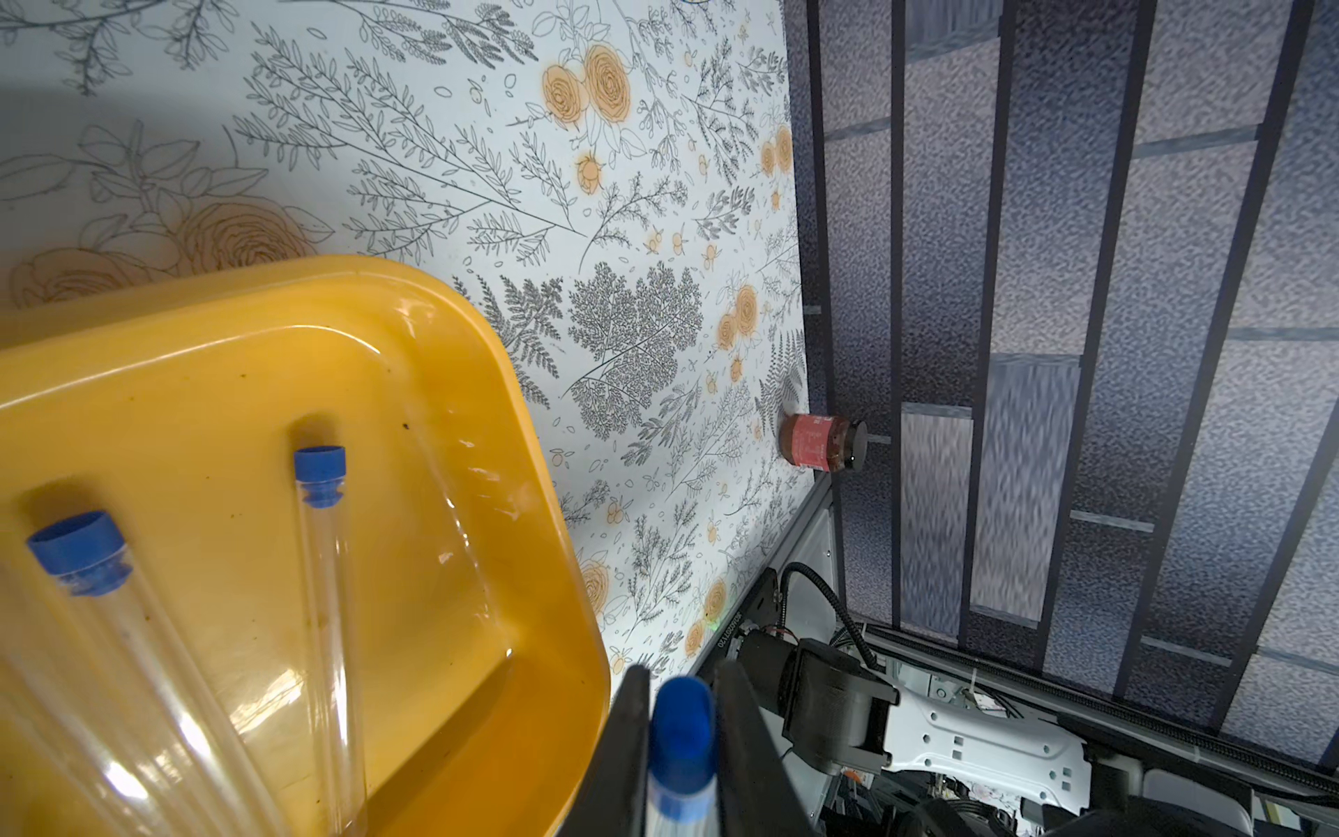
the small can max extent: 9cm
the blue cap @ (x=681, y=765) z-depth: 8cm
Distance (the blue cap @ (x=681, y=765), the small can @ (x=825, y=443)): 45cm
